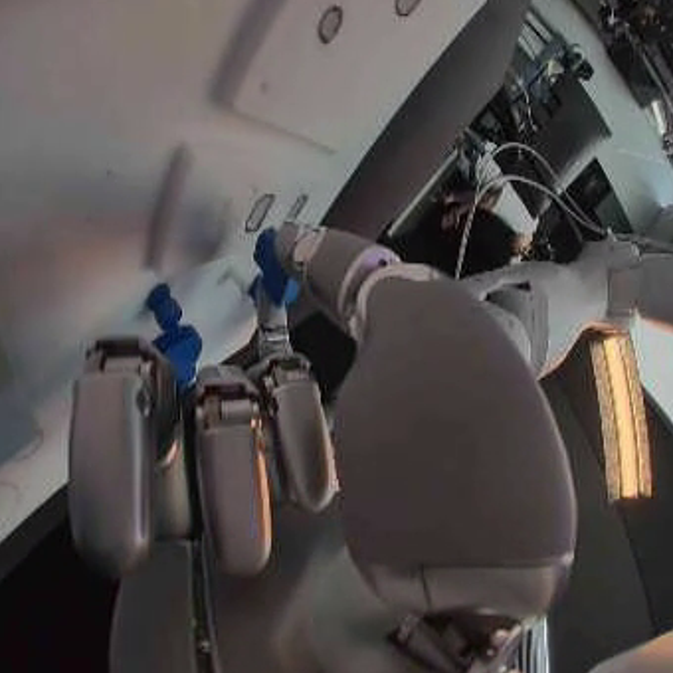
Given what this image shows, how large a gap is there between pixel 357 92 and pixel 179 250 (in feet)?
0.37

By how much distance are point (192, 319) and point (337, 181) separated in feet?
0.45

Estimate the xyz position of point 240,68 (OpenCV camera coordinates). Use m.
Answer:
(-0.031, -0.070, 0.067)

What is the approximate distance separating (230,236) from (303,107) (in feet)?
0.21

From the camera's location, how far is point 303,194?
6.68 inches

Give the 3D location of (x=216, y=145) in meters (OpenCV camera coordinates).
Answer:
(-0.045, -0.058, 0.086)

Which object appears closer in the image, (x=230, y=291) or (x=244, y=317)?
(x=230, y=291)

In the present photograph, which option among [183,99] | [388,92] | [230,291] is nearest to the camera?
[183,99]

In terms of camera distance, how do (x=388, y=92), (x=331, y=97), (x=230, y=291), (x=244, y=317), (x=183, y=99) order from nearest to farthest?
1. (x=183, y=99)
2. (x=331, y=97)
3. (x=388, y=92)
4. (x=230, y=291)
5. (x=244, y=317)

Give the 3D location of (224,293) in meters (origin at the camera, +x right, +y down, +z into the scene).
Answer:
(-0.084, -0.026, 0.191)

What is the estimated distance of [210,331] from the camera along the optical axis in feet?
0.71

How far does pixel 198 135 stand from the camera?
0.08 metres

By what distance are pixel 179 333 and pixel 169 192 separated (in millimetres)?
92

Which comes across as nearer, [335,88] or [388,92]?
[335,88]

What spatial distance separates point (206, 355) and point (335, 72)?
22.5 centimetres

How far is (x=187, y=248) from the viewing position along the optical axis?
109 millimetres

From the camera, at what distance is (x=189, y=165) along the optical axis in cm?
8.2

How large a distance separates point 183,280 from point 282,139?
8.0 cm

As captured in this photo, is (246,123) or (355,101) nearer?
(246,123)

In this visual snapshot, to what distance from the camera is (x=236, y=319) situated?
249mm

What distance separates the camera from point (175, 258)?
0.348 ft

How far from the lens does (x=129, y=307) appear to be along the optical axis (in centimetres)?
10.6

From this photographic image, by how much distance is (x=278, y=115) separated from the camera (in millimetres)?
96
